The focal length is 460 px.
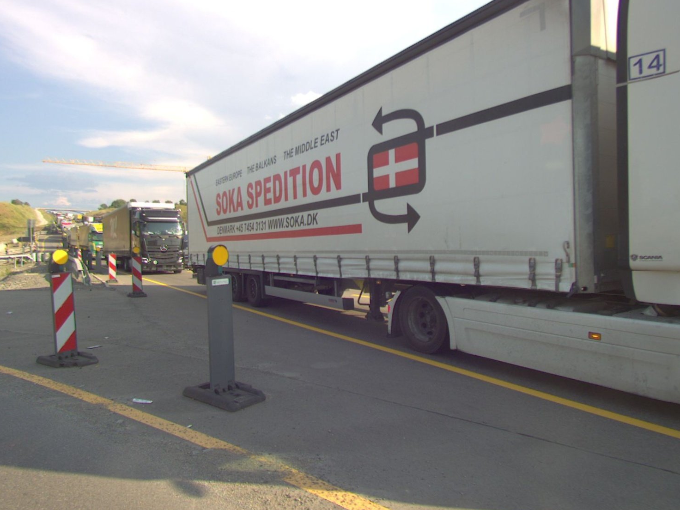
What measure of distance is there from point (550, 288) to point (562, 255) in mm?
330

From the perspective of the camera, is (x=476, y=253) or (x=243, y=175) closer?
(x=476, y=253)

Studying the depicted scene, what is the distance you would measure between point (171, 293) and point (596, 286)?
13.8 m

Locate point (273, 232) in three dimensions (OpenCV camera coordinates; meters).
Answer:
(-1.44, -0.48, 9.82)

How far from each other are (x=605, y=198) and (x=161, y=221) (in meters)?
23.8

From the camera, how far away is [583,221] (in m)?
4.68

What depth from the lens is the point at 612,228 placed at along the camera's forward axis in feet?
13.7

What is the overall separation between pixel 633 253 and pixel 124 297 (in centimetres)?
1390

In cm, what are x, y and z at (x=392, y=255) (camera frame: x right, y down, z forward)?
(73, 0, 657)

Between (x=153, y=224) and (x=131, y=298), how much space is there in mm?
12436

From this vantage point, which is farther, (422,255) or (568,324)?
(422,255)

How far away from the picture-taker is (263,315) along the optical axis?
1024 centimetres

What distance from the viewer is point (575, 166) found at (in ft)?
15.1

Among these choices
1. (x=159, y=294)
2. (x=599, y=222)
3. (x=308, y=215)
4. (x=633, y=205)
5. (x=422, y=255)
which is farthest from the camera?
(x=159, y=294)

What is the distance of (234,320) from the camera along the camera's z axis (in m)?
9.47

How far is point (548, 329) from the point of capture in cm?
467

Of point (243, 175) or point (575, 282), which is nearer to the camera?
point (575, 282)

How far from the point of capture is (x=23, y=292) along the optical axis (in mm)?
17232

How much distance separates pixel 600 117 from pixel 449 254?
2.12 meters

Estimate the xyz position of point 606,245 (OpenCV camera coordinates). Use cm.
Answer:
(281, -10, 503)

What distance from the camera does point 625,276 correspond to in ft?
16.3

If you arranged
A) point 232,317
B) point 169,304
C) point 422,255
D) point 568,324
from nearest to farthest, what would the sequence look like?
point 568,324 → point 422,255 → point 232,317 → point 169,304

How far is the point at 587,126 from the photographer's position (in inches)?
184
